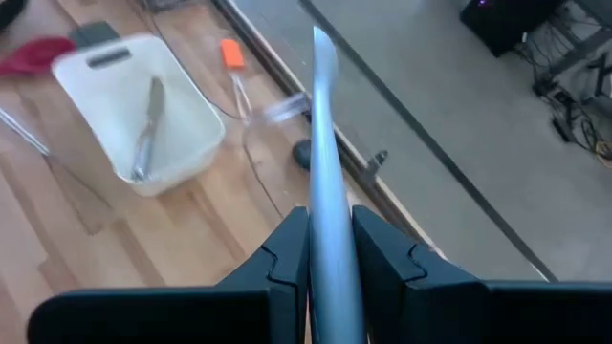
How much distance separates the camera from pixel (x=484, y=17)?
Approximately 231.7cm
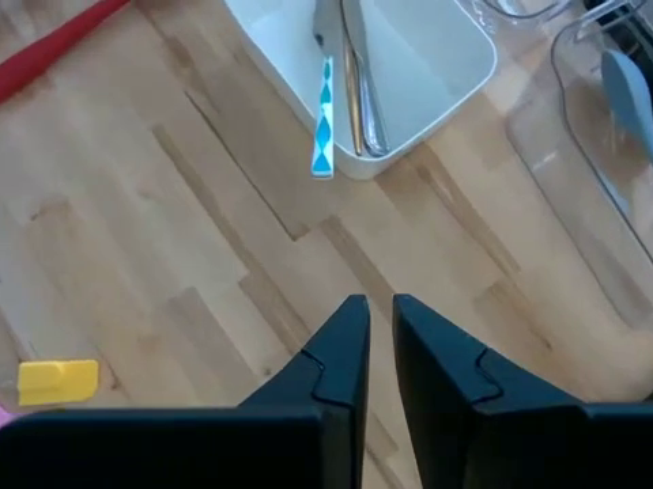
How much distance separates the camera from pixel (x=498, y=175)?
Approximately 38.4cm
